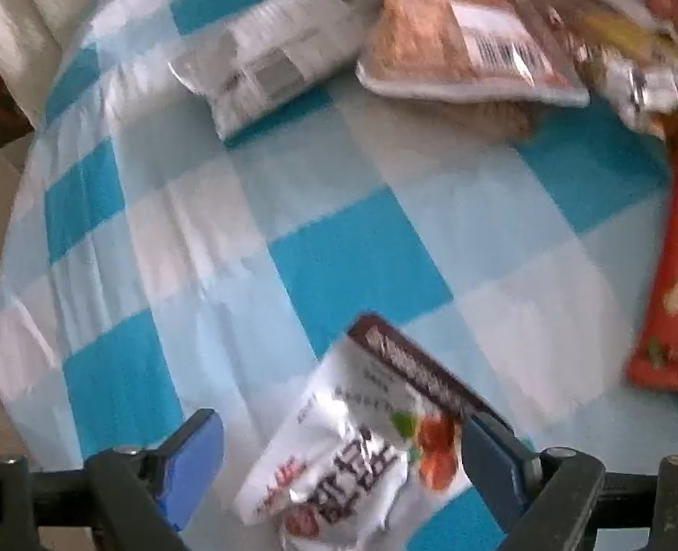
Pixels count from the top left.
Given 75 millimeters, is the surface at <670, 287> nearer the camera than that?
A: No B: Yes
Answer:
A
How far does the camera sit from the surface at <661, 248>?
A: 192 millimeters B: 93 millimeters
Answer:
A
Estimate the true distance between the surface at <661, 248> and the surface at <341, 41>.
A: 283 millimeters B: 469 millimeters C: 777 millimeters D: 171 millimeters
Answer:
D
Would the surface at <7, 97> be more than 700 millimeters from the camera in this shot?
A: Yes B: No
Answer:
B
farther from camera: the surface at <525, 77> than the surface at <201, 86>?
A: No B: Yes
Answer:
A
